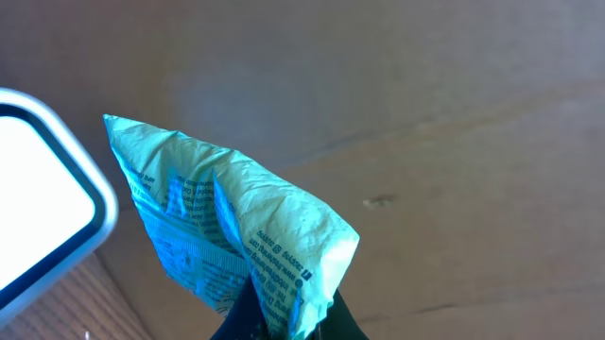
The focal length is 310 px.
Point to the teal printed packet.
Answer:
[222, 240]

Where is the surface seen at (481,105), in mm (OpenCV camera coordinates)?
(101, -35, 169)

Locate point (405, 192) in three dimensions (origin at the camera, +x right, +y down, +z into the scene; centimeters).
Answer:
(6.7, 1.5, 19.4)

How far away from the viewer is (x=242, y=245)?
0.078 meters

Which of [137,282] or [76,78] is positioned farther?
[137,282]

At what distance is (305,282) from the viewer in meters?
0.066

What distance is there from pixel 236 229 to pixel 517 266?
203 millimetres

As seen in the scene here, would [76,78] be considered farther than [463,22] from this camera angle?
Yes

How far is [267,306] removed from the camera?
0.212 ft

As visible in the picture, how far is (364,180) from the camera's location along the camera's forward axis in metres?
0.197

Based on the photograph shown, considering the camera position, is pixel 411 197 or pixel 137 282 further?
pixel 137 282

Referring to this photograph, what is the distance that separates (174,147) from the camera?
0.101 m

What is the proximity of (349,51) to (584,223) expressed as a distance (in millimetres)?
172

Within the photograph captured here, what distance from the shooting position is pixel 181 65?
192 mm

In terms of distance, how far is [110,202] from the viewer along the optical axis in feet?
0.529

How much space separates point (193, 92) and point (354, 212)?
0.431ft

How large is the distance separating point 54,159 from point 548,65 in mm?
250

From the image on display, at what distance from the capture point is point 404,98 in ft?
0.576
